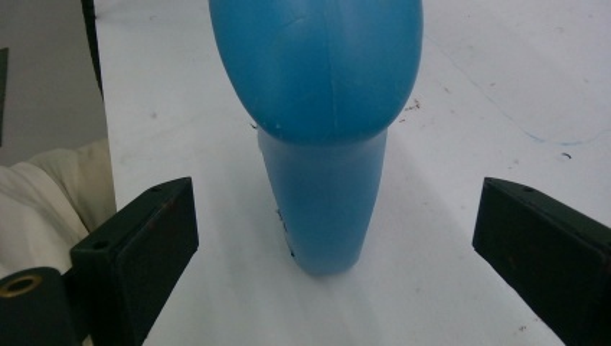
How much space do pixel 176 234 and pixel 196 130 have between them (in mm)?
194

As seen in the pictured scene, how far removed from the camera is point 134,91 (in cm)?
28.9

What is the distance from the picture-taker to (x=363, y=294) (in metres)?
0.189

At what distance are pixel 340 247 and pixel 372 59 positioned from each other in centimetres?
9.4

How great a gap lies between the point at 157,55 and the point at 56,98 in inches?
58.18

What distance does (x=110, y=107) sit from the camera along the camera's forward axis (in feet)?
0.932

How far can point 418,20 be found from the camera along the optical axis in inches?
2.61

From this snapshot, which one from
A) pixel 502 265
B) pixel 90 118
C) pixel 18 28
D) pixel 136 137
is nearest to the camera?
pixel 502 265

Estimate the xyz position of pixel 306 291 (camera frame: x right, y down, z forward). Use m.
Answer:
(0.001, 0.073, 0.193)

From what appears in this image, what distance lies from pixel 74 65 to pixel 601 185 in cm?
191.8

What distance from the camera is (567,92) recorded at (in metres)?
0.253

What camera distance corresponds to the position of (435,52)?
28.3 centimetres

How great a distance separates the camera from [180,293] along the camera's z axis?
0.198 meters

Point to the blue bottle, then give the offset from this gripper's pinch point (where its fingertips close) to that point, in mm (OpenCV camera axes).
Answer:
(317, 130), offset (-6, -15, -48)

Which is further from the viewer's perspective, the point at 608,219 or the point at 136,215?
the point at 608,219

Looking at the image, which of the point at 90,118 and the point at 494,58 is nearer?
the point at 494,58

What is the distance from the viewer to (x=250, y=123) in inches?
10.19

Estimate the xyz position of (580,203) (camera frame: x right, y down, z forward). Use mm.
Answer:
(184, 21, 207)
